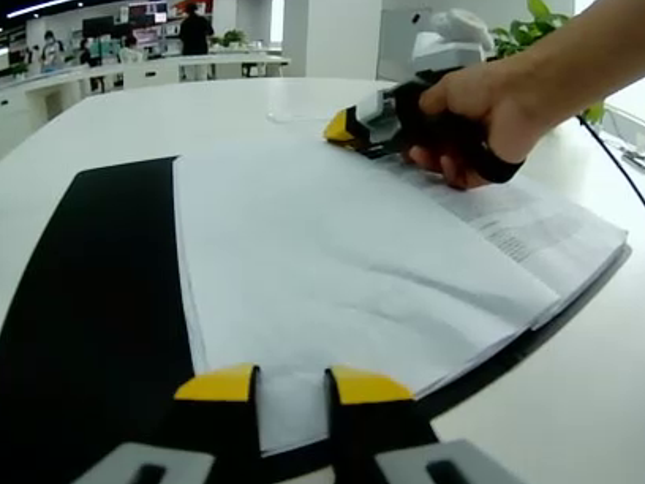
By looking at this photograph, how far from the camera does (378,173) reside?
289 millimetres

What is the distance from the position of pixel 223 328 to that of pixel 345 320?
55mm

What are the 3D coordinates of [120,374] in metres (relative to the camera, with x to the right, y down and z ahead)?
(-0.082, 0.058, 0.113)

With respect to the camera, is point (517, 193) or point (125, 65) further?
point (125, 65)

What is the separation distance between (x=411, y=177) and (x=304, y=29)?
105.79 inches

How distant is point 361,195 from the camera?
0.828 ft

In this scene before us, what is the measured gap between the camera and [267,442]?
0.100m

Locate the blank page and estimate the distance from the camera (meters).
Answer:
[337,247], 0.196 meters

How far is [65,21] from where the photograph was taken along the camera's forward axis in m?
3.914

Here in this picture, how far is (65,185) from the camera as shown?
0.252 m

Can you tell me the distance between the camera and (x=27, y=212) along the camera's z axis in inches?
8.06

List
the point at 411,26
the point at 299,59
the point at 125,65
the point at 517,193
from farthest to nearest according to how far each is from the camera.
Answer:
the point at 411,26
the point at 299,59
the point at 125,65
the point at 517,193

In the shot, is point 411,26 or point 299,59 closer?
point 299,59

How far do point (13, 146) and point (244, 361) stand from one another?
8.325 feet

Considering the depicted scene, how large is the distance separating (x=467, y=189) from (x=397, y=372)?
19.9 centimetres

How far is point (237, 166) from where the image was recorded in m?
0.294

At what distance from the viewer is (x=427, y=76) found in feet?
0.842

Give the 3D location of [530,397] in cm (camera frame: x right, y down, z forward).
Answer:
(9.6, 7.2, 11.8)
